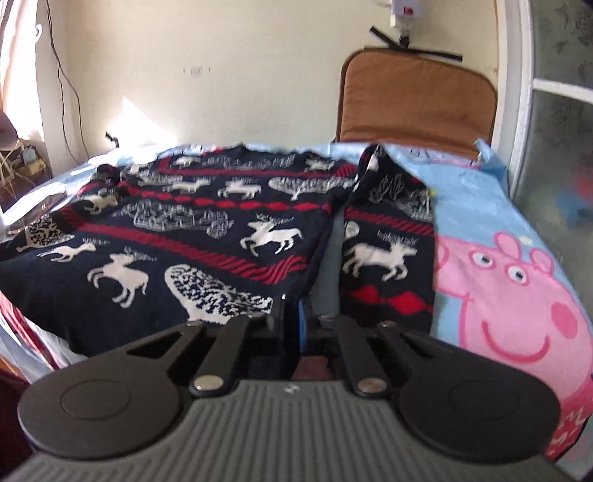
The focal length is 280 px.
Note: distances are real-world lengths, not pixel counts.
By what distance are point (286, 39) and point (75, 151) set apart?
2.455 ft

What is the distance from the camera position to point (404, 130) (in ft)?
1.412

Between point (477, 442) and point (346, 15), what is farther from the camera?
point (346, 15)

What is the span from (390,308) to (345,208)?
133 millimetres

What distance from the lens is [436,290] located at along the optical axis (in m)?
0.166

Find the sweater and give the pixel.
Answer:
[185,241]

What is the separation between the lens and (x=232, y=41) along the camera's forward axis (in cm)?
43.5

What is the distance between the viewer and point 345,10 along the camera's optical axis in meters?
0.364

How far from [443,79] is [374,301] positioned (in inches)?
16.99

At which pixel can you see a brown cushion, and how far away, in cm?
(415, 108), 40.5 cm

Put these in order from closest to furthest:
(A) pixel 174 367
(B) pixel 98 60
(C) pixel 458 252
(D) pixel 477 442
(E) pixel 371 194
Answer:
(D) pixel 477 442 < (A) pixel 174 367 < (C) pixel 458 252 < (E) pixel 371 194 < (B) pixel 98 60

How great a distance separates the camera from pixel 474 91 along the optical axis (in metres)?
0.359

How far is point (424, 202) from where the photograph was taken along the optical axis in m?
0.284

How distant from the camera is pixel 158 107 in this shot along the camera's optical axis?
1.770 feet

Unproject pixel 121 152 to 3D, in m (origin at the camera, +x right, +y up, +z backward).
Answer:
(-0.479, 0.246, -0.624)

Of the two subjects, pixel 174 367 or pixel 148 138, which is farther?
pixel 148 138

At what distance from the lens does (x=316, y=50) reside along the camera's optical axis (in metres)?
0.416

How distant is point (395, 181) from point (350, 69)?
10.14 inches

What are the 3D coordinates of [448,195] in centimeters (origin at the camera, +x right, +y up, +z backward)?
(19.9, 6.0, -31.3)
